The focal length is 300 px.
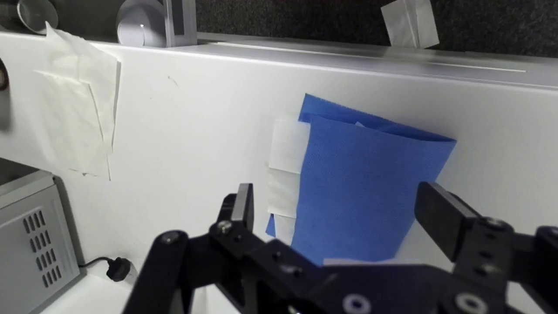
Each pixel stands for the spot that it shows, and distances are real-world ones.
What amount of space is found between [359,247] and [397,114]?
18.7 cm

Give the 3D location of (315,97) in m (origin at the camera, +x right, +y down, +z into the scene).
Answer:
(0.054, -0.078, 0.392)

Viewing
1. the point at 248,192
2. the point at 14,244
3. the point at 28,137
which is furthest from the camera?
the point at 28,137

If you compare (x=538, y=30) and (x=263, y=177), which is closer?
(x=263, y=177)

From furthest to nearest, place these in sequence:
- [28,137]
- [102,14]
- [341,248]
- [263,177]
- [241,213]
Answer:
[102,14] > [28,137] > [263,177] > [341,248] > [241,213]

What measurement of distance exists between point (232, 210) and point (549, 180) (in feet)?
1.27

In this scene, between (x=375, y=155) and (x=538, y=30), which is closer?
(x=375, y=155)

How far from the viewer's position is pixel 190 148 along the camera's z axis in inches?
19.63

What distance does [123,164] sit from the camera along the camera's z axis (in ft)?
1.86

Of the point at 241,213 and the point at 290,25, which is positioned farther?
the point at 290,25

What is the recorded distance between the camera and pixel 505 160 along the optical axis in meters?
0.34

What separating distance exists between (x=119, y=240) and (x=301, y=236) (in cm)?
44.2

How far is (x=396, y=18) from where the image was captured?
3.625ft

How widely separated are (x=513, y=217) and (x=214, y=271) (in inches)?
15.89

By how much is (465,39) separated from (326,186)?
1002 millimetres

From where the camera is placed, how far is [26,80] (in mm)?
578

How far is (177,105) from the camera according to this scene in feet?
1.56

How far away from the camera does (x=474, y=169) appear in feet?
1.18

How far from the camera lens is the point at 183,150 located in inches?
19.84

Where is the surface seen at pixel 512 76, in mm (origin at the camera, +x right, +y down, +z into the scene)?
(309, -105, 388)

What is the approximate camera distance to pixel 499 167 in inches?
13.78

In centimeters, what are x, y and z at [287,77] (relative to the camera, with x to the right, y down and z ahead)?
(1.7, -10.6, 39.8)

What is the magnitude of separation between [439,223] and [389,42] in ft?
3.83
